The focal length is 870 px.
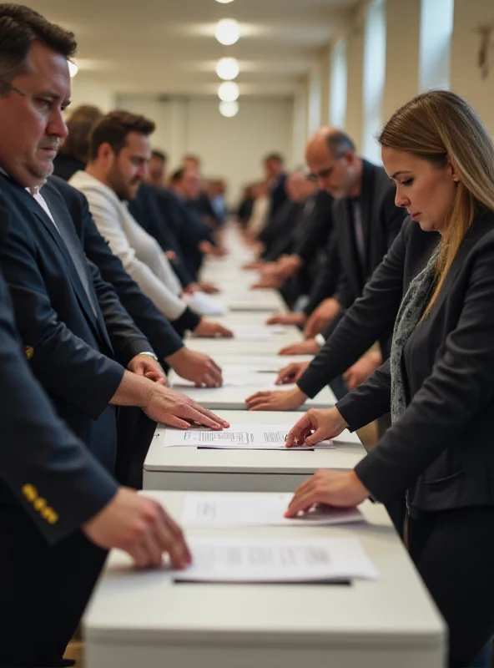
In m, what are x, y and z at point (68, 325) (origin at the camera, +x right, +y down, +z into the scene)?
(-0.41, -0.02, 2.02)

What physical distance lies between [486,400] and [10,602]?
1.00m

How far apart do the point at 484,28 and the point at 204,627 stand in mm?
3493

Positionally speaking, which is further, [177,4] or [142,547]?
[177,4]

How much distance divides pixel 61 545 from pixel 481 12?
3.28 metres

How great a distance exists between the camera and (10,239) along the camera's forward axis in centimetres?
181

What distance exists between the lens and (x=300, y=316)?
4266mm

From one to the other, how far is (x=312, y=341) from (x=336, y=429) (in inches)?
53.3

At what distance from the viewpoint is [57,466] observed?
1354mm

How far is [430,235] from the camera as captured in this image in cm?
206

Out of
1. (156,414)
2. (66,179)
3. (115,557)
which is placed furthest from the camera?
(66,179)

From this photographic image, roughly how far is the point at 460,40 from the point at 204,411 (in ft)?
9.40

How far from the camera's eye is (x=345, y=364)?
247 cm

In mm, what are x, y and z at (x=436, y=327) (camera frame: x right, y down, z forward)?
(380, -13, 1747)

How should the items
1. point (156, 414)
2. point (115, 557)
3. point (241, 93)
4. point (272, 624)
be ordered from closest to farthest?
point (272, 624), point (115, 557), point (156, 414), point (241, 93)

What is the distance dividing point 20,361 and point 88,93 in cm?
1589

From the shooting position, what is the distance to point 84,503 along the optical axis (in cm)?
134

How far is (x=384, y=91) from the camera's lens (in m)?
6.93

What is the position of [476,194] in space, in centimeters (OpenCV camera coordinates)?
(45, -27, 171)

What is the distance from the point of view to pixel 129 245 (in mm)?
3820

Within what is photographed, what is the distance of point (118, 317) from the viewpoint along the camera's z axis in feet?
8.30

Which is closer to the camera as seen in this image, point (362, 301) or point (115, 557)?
point (115, 557)

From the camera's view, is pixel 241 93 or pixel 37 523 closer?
pixel 37 523
